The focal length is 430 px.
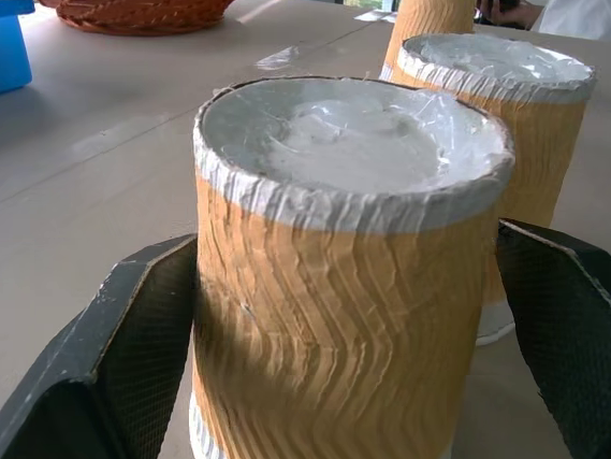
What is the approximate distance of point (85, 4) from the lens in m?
0.40

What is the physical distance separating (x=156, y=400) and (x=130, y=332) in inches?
0.61

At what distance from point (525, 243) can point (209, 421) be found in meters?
0.07

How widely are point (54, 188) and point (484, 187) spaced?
19.9 centimetres

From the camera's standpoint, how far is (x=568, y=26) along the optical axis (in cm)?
70.9

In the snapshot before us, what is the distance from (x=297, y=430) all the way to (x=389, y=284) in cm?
3.1

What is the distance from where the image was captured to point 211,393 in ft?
0.27

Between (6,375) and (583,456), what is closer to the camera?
(583,456)

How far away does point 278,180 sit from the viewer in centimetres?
6.1

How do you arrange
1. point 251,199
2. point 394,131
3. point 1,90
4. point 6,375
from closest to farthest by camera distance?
point 251,199 < point 394,131 < point 6,375 < point 1,90

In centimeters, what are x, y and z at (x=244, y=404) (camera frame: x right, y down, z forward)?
(-1.1, 3.0, 7.4)

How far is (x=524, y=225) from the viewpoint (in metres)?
0.09

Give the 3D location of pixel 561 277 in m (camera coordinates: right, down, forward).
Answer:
(0.044, 0.008, 0.073)

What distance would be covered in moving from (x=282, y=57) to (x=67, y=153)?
0.771 feet

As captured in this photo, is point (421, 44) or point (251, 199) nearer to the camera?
point (251, 199)

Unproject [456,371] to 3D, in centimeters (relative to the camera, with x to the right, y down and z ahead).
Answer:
(2.8, 2.7, 8.0)

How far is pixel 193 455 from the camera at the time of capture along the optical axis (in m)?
0.10

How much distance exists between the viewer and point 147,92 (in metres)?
0.31

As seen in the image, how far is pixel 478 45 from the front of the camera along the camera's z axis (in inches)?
5.02

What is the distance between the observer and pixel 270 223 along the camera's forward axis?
0.06 metres

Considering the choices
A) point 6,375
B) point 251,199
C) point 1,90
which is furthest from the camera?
point 1,90

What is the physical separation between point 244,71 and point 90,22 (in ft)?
0.62
